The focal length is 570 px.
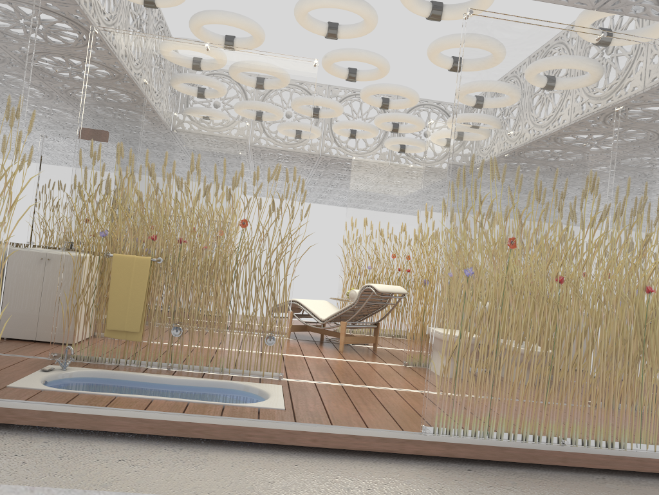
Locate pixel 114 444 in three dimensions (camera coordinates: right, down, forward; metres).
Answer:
(-1.19, 1.09, 3.16)

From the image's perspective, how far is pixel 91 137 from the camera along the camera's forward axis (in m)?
4.43

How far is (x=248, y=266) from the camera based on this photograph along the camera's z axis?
14.9ft

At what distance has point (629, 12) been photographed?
3717 millimetres

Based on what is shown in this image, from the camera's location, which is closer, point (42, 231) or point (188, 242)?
point (188, 242)

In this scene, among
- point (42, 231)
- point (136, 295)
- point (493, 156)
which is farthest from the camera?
point (42, 231)

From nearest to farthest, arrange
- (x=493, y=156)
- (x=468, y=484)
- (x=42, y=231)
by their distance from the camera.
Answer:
(x=468, y=484)
(x=493, y=156)
(x=42, y=231)

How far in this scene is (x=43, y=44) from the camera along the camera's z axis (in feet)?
18.3

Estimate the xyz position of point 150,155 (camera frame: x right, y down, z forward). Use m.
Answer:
(-1.40, -0.72, 4.48)

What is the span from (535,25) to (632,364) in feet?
7.21

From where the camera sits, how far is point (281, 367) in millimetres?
4561

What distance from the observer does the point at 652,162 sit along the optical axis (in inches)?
142

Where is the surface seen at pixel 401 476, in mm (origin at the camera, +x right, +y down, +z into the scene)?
(400, 1263, 3151)

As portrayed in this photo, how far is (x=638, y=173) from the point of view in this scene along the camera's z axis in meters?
3.60

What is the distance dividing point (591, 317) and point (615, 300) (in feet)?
0.63

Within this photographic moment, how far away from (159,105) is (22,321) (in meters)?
2.28

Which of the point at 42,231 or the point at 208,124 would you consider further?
the point at 42,231

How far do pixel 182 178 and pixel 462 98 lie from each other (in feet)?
7.38

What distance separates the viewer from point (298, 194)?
15.1 feet

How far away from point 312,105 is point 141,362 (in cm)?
244

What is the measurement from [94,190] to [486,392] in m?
3.22

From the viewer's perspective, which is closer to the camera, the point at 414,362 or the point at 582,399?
the point at 582,399

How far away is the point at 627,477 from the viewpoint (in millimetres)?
3573
